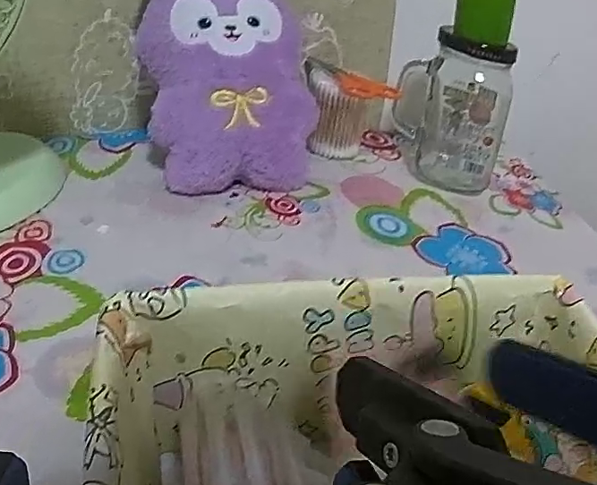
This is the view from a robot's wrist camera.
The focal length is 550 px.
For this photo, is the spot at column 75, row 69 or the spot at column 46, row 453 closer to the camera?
The spot at column 46, row 453.
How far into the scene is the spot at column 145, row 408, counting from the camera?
187 millimeters.
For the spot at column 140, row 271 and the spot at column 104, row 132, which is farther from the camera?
The spot at column 104, row 132.
